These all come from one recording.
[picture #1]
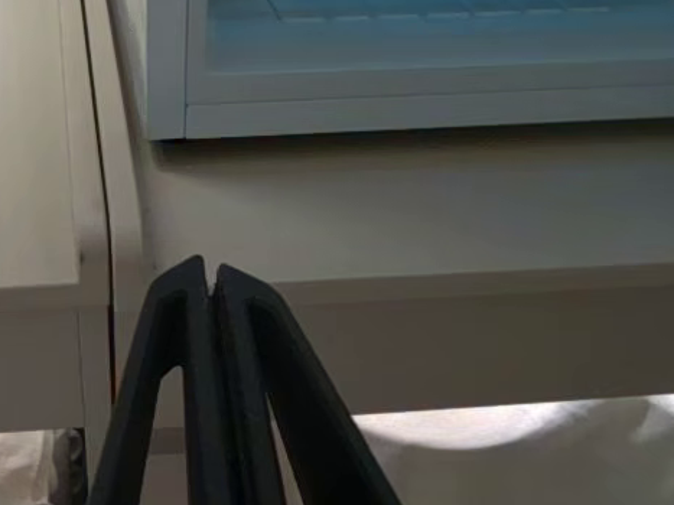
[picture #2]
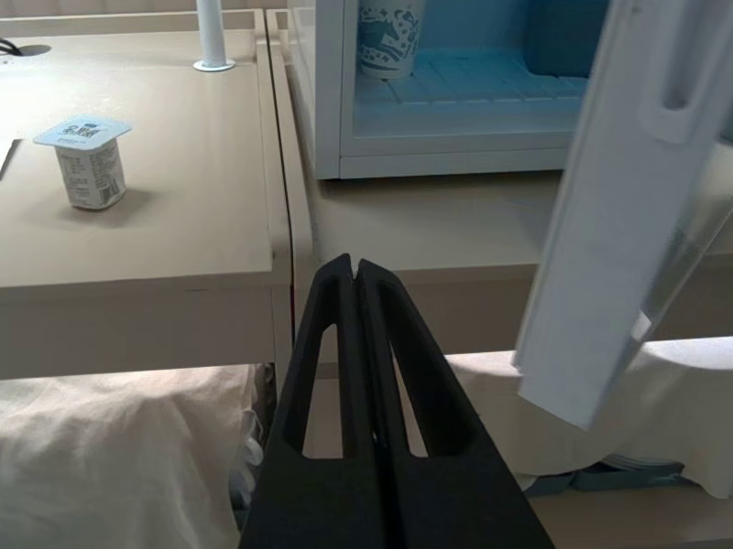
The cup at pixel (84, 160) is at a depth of 471 mm.
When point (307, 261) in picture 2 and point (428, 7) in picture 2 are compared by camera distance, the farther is point (428, 7) in picture 2.
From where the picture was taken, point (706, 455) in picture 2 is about 824 mm away.
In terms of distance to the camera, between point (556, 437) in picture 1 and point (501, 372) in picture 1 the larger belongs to point (556, 437) in picture 1.
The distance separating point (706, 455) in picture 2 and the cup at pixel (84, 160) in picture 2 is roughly 829 mm.
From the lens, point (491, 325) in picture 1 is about 515 mm away.
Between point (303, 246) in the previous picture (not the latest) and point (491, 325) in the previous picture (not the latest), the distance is 107 mm.
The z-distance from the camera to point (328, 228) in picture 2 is 501 mm.
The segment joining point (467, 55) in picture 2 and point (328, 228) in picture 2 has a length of 319 mm.
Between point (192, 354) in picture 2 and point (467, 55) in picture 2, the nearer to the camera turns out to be point (192, 354) in picture 2.
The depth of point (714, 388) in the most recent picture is 774 mm.
